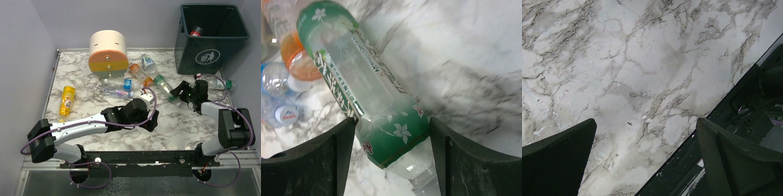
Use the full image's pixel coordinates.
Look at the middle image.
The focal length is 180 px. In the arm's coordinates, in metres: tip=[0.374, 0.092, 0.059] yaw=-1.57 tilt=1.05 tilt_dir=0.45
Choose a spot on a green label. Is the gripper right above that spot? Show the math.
Green label: at (394, 131)
Where the gripper would land: (391, 120)
Error right in the picture ≈ 0.012 m
Error up in the picture ≈ -0.006 m
Picture right, in the arm's axes = (cos(yaw), sin(yaw)) = (cos(-1.57), sin(-1.57)) = (0.001, -1.000)
Picture up, in the arm's axes = (-sin(yaw), cos(yaw)) = (1.000, 0.001)
Move = error right * picture right + error up * picture up = 0.012 * (0.001, -1.000) + (-0.006) * (1.000, 0.001) = (-0.006, -0.012) m
Target = tip + move = (0.374, 0.092) + (-0.006, -0.012) = (0.368, 0.080) m
Length of the move = sqrt((-0.006)^2 + (-0.012)^2) = 0.013 m
Lined up (within 0.02 m)? 0.013 < 0.02, so yes
